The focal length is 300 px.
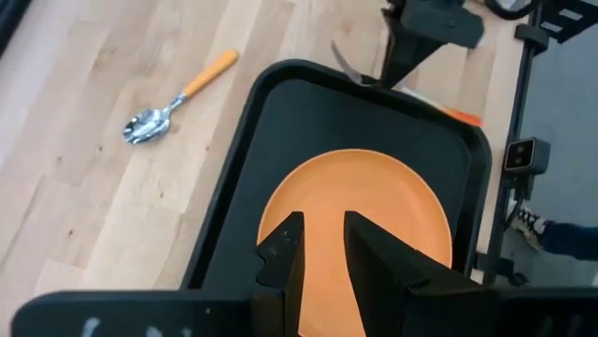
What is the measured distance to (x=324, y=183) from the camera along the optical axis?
408 millimetres

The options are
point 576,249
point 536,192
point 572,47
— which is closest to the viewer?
point 576,249

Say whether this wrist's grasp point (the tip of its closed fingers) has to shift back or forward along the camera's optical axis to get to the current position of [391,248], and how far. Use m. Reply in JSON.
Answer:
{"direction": "back", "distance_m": 0.036}

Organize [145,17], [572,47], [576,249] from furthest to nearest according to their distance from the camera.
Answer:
[572,47]
[576,249]
[145,17]

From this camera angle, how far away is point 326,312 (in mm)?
373

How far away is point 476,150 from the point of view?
0.439m

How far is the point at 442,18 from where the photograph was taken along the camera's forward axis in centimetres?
21.0

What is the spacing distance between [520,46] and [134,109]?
0.605 m

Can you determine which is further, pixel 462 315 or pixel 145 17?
pixel 145 17

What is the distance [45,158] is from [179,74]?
203 millimetres

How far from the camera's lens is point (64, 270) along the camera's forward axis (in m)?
0.368

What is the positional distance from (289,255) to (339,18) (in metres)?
0.472

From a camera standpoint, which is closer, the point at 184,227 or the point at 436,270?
the point at 436,270

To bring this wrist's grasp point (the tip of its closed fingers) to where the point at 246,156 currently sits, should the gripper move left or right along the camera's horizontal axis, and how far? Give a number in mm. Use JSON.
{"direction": "left", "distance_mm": 85}

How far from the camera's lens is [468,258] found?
0.401 metres

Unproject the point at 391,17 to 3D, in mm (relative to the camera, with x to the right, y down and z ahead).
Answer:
(84, -142, 278)

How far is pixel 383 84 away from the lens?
329mm

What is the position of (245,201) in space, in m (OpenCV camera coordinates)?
(-0.075, 0.040, 0.403)

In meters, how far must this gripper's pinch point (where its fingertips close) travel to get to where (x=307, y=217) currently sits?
0.296

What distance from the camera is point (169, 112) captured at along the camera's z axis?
1.339ft

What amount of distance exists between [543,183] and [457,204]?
123.9 centimetres

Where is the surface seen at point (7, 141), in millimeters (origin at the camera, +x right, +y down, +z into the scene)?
(-376, -38, 384)

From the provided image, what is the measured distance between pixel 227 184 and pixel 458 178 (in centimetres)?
32.8

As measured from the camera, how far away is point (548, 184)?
4.374ft

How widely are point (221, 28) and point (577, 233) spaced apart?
142.9 centimetres

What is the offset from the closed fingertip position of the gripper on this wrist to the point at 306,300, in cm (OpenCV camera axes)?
(-0.3, 14.0, 26.3)

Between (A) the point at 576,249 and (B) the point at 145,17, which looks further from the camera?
(A) the point at 576,249
